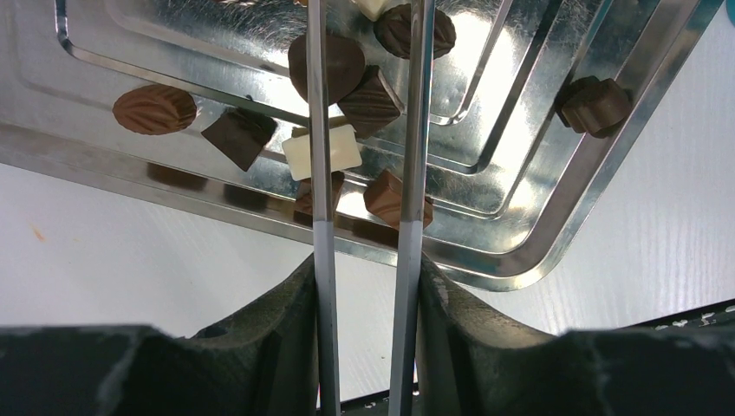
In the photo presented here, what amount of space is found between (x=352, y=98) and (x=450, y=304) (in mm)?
115

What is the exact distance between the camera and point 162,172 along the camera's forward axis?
0.673 ft

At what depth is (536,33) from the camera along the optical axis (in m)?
0.176

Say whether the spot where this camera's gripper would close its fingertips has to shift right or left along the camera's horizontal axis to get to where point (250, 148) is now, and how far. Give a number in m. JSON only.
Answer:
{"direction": "left", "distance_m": 0.055}

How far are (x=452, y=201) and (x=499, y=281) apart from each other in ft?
0.189

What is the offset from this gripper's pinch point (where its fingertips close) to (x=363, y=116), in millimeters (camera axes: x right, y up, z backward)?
(-3, 62, -28)

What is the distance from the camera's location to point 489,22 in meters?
0.175

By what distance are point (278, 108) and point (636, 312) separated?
263 millimetres

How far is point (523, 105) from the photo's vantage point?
0.628 ft

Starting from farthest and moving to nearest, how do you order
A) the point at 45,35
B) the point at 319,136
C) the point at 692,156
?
1. the point at 692,156
2. the point at 45,35
3. the point at 319,136

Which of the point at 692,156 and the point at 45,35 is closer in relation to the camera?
the point at 45,35

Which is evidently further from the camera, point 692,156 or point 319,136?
point 692,156

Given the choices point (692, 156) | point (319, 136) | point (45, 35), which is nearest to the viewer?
point (319, 136)

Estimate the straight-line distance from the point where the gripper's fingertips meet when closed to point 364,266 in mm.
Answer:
87

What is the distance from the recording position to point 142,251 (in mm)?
230

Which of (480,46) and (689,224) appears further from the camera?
(689,224)

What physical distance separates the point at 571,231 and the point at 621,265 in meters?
0.055

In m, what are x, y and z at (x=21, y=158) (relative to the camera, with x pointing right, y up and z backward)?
(-0.183, 0.027, -0.193)

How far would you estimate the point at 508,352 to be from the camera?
0.139ft

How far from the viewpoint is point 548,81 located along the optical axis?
0.610 ft

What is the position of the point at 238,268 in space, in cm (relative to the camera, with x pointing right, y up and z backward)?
(-8.5, -3.7, -23.5)

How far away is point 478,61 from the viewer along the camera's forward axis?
18.2 cm

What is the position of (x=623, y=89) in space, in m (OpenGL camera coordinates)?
(0.124, 0.059, -0.183)

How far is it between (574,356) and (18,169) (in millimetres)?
278

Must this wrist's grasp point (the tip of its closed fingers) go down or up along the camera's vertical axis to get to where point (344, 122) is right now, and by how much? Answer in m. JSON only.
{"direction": "up", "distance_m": 0.061}

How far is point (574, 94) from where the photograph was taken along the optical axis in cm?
18.5

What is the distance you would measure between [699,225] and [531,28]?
16.0 cm
